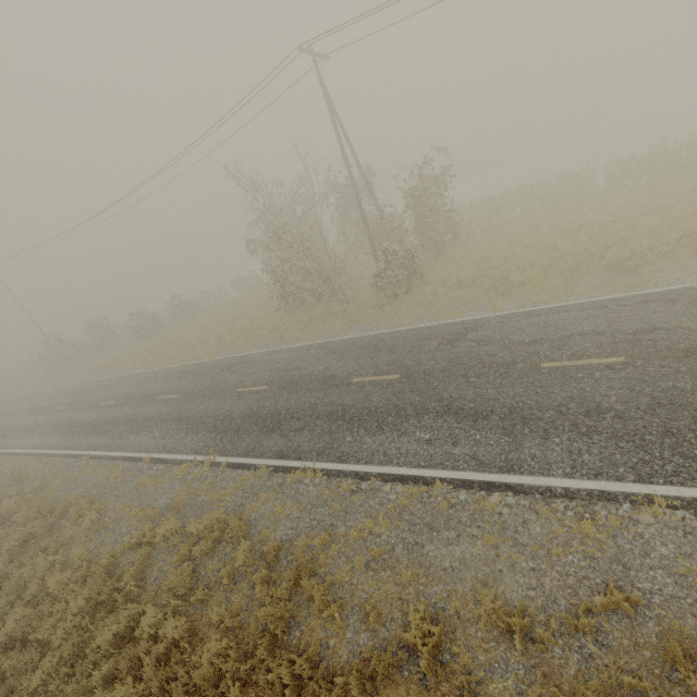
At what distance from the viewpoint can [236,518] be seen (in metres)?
8.48

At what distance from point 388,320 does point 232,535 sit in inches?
428

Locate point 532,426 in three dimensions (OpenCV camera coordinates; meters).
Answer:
(4.09, 1.74, 7.77)

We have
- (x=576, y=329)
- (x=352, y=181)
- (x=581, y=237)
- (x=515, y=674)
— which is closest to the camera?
(x=515, y=674)

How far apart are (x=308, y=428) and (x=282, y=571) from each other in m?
4.19

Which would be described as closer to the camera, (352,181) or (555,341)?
(555,341)

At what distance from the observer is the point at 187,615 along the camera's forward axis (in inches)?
289

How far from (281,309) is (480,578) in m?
19.8

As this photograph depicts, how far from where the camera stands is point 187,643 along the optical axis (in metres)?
6.82

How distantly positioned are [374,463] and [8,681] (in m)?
8.75

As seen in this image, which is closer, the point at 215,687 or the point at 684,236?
the point at 215,687

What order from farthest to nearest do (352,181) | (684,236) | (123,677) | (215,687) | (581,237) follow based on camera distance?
1. (352,181)
2. (581,237)
3. (684,236)
4. (123,677)
5. (215,687)

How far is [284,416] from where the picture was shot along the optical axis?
39.2ft

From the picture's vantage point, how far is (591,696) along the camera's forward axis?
12.7ft

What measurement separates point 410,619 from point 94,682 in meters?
6.37

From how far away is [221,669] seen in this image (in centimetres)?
629

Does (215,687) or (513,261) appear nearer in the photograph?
(215,687)

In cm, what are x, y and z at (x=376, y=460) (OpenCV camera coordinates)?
(70, 280, 874)

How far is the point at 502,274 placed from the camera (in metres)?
14.6

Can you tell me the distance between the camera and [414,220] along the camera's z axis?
19.5 metres

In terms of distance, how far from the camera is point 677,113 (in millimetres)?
33281

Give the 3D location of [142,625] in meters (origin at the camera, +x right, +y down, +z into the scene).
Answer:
(-4.18, 5.61, 7.06)
